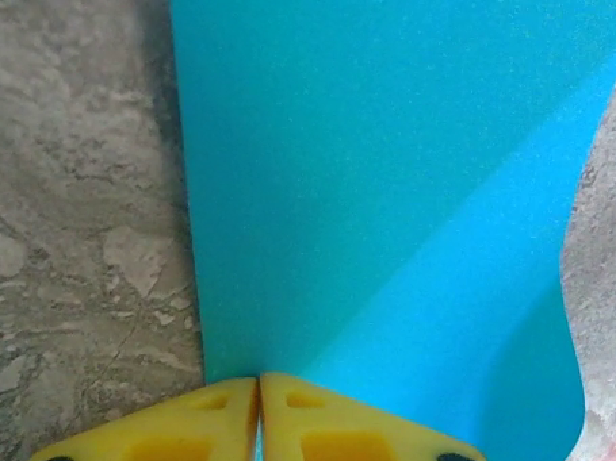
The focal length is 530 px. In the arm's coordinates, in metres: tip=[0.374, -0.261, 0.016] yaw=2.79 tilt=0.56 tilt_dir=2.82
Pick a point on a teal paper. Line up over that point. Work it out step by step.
Teal paper: pixel (396, 87)
Going straight down, the gripper lands at: (252, 403)
Offset right in the image ≈ 0.023 m
Offset up in the image ≈ 0.053 m
Image right, in the arm's axes = (cos(yaw), sin(yaw)) = (cos(2.79), sin(2.79)) = (-0.939, 0.344)
Image up, in the arm's axes = (-sin(yaw), cos(yaw)) = (-0.344, -0.939)
Move = offset right · image right + offset up · image up = 0.023 · (-0.939, 0.344) + 0.053 · (-0.344, -0.939) = (-0.040, -0.042) m
Goal = tip + move = (0.374, -0.261) + (-0.040, -0.042) = (0.334, -0.303) m
Length of the move = √((-0.040)² + (-0.042)²) = 0.058 m
Lined up to begin with (within 0.02 m)? 0.058 ≥ 0.02, so no
